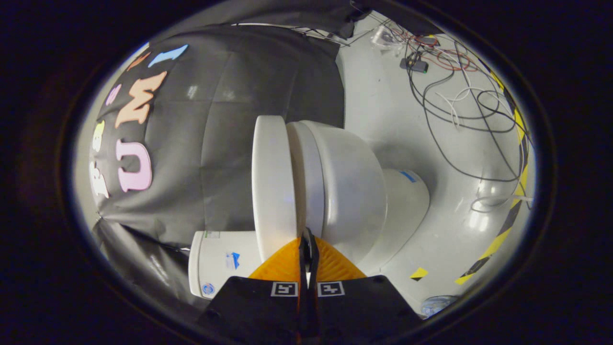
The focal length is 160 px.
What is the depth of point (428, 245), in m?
0.285
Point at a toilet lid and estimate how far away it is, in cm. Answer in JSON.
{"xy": [273, 223], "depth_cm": 12.9}
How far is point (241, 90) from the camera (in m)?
0.518
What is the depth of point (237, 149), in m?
0.597
